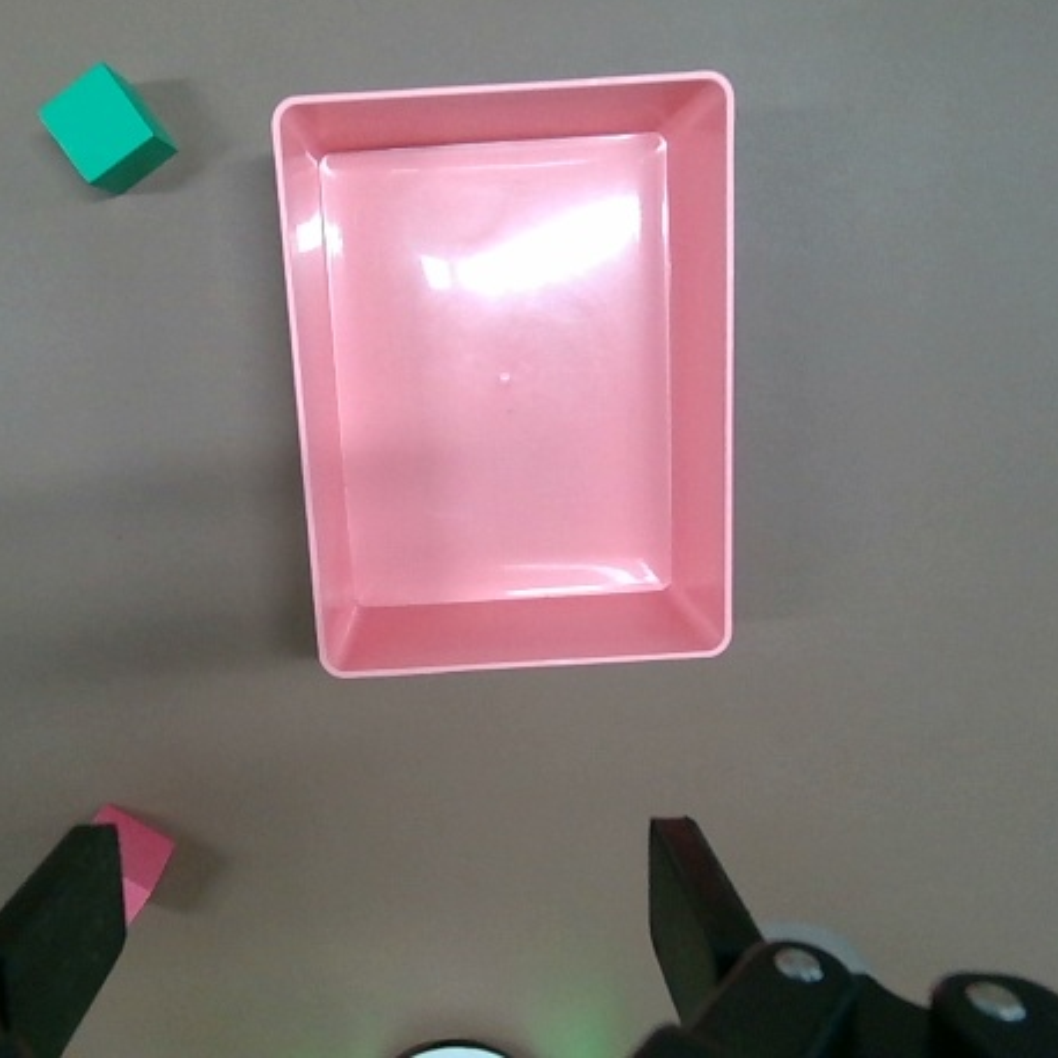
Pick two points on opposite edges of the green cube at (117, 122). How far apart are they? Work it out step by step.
True size ~ 5.5 cm
Edge pixels: (69, 160), (144, 102)
Apparent size = sqrt((144 - 69)**2 + (160 - 102)**2) = 95 px
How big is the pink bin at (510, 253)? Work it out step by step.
True size ~ 32.2 cm
Edge pixels: (501, 87), (536, 662)
Apparent size = sqrt((536 - 501)**2 + (662 - 87)**2) = 576 px
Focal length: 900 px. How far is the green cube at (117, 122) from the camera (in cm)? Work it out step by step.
Depth = focal length * true size / apparent size = 900 * 5.5 / 95 = 52.1 cm
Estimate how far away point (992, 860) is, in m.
0.66
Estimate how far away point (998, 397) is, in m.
0.59
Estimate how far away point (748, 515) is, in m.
0.61
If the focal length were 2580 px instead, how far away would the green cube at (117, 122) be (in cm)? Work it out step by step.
Depth = focal length * true size / apparent size = 2580 * 5.5 / 95 = 149.4 cm
